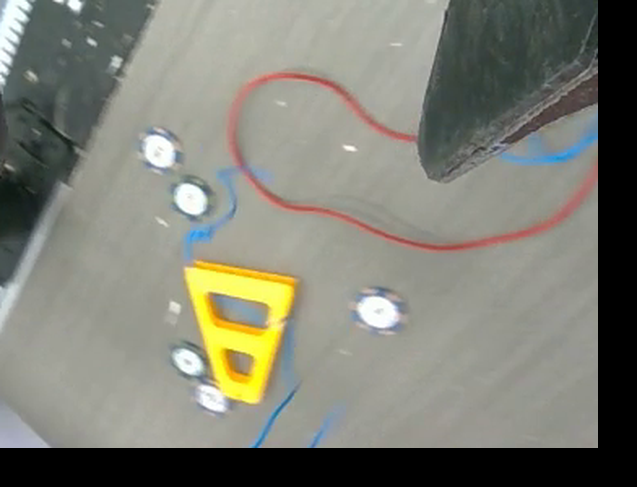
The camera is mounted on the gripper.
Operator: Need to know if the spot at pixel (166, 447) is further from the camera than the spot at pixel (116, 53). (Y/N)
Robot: Y
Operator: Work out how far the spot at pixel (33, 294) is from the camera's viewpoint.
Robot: around 71.3 cm
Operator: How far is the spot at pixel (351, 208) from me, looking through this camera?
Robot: around 55.3 cm
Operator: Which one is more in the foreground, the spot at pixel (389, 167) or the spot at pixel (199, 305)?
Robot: the spot at pixel (389, 167)
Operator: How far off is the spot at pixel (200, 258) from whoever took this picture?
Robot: around 61.9 cm
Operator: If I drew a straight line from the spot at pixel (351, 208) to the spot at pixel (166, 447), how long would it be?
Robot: around 34.1 cm
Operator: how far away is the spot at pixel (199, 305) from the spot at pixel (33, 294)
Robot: around 21.5 cm
